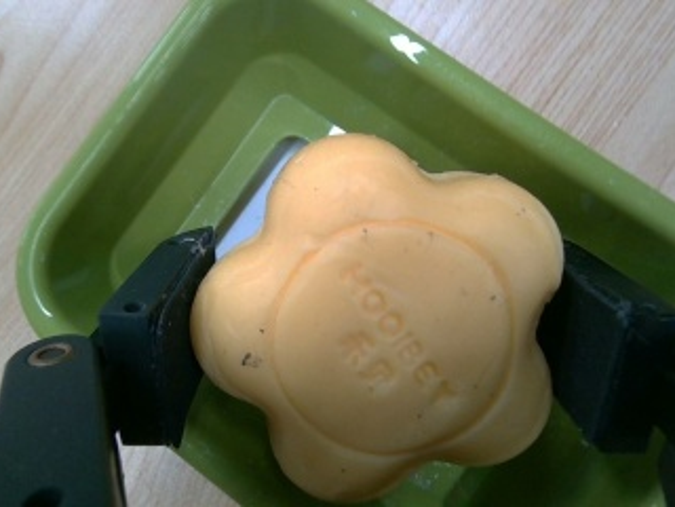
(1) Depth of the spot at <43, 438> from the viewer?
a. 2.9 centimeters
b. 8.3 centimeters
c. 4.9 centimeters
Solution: c
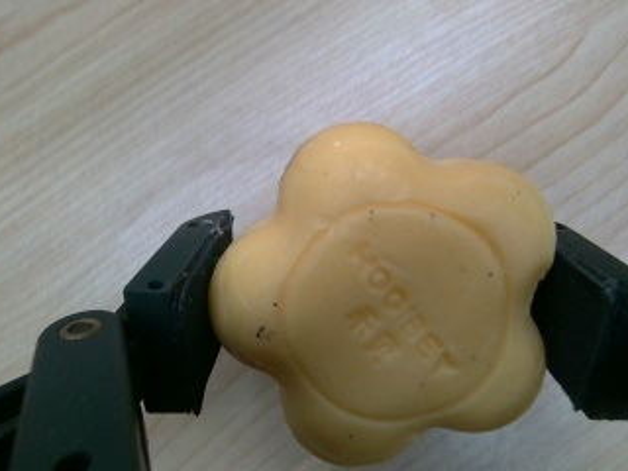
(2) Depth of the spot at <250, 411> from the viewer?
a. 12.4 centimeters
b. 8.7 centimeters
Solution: a
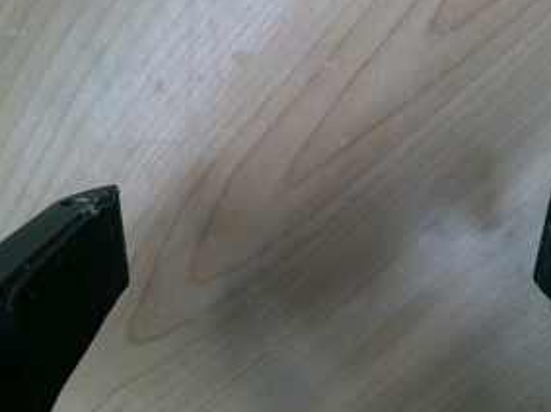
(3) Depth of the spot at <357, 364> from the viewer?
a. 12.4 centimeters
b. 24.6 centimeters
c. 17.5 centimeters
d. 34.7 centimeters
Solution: a
